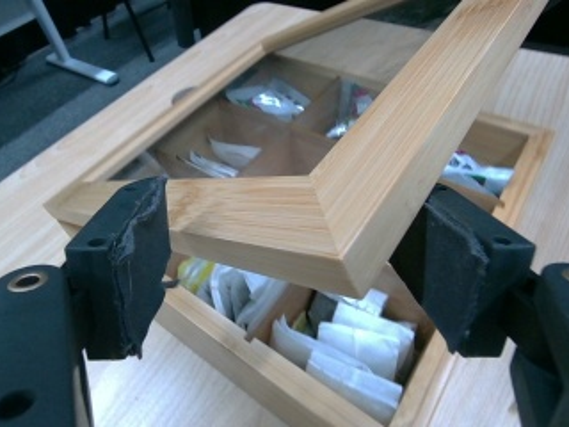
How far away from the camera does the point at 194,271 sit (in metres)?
0.226

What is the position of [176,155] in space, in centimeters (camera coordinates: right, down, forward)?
(-8.1, -4.3, 28.5)

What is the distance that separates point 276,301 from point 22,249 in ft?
0.828

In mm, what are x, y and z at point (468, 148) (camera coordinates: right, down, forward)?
(133, -47, 289)

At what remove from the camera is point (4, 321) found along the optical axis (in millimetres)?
58

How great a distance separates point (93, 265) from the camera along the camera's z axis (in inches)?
2.82

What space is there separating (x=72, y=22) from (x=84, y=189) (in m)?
2.325

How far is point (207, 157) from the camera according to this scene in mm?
310

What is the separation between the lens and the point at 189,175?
25.8cm

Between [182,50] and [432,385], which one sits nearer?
[432,385]

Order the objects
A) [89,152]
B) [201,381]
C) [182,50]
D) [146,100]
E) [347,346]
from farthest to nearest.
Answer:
[182,50] → [146,100] → [89,152] → [201,381] → [347,346]

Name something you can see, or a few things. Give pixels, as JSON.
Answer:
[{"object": "lid", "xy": [280, 214]}]

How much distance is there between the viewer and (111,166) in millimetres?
254

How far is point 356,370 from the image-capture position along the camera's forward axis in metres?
0.171

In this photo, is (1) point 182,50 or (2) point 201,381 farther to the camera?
(1) point 182,50

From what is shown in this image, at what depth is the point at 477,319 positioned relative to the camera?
79 mm
